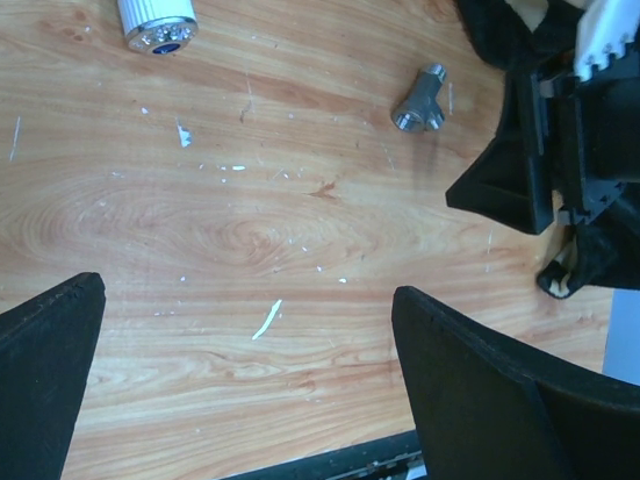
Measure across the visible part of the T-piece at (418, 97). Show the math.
Real span ≈ 4.6 cm
Edges: (417, 131), (420, 71)
Span in the image = sqrt((420 - 417)^2 + (131 - 71)^2) = 60 px
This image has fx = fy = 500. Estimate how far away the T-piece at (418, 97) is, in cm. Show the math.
Depth = focal length * real span / span in the image = 500 * 4.6 / 60 = 38.3 cm
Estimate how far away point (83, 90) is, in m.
0.266
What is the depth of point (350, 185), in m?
0.376
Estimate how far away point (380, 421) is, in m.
0.423
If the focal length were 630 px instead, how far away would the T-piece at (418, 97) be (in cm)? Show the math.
Depth = focal length * real span / span in the image = 630 * 4.6 / 60 = 48.3 cm
